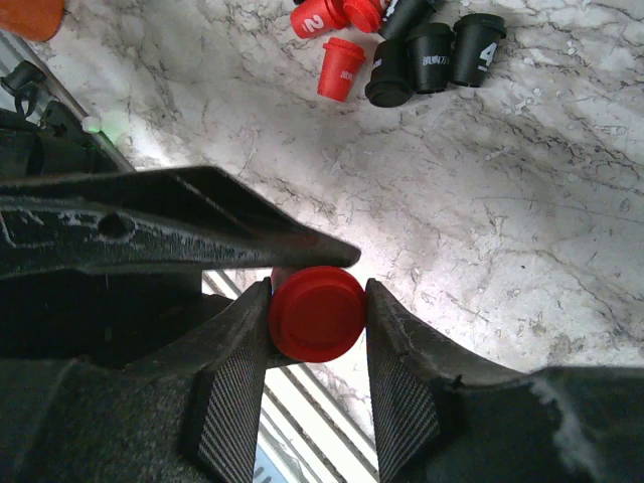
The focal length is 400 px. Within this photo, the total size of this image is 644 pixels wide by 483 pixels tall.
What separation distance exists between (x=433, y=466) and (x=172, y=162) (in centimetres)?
40.8

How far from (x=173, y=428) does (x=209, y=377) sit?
0.047 ft

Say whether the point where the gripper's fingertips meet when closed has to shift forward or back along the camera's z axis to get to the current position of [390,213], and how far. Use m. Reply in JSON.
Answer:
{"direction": "forward", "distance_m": 0.171}

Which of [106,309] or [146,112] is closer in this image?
[106,309]

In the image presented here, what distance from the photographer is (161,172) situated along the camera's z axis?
15.1 centimetres

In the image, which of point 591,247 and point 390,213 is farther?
point 390,213

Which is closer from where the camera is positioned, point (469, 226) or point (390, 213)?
point (469, 226)

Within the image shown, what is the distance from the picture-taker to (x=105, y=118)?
1.481 ft

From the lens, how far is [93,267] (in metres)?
0.12

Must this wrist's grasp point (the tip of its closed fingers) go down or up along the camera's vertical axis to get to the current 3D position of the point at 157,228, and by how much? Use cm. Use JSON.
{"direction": "up", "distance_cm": 2.3}

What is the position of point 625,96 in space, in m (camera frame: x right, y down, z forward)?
(0.198, -0.097, 0.257)

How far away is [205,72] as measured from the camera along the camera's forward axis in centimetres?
39.3

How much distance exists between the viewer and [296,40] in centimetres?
35.2

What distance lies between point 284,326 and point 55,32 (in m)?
0.56

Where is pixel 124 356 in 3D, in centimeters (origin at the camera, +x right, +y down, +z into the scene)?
(-6.7, 3.8, 13.2)

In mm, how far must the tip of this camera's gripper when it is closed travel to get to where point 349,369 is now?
208

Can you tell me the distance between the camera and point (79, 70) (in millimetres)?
468

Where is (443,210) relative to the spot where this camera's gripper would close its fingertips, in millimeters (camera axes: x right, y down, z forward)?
(97, -43, 155)

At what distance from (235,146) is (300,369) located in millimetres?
217

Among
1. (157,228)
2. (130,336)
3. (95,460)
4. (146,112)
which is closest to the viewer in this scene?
(95,460)

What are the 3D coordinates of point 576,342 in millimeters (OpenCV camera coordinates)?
(173, 68, 269)

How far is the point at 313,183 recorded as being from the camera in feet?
1.14

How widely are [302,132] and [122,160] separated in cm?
22.3

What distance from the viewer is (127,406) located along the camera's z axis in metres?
0.04

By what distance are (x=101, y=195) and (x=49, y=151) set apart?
1.193 ft

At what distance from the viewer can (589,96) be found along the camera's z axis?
0.869ft

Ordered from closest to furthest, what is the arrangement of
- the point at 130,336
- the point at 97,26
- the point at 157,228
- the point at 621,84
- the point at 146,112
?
the point at 157,228 < the point at 130,336 < the point at 621,84 < the point at 146,112 < the point at 97,26
